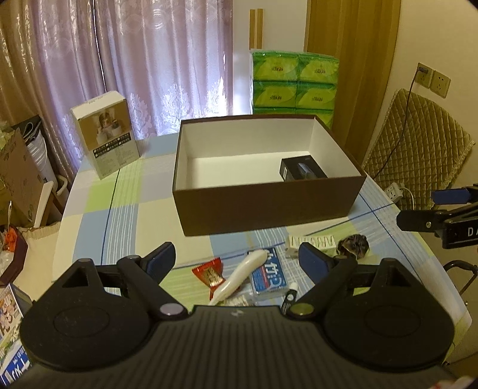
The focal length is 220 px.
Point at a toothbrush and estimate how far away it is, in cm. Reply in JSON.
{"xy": [257, 257], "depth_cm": 32.8}
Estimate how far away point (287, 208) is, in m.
0.389
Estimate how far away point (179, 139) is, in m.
0.438
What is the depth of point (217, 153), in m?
0.575
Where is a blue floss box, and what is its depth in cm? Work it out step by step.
Location: (268, 279)
Opposite edges: (249, 279), (282, 268)
Apparent size = sqrt((282 - 249)^2 + (279 - 268)^2) = 35 px
Physical size: about 5.3 cm
Depth = focal length * physical size / apparent size = 220 * 5.3 / 35 = 33.3 cm
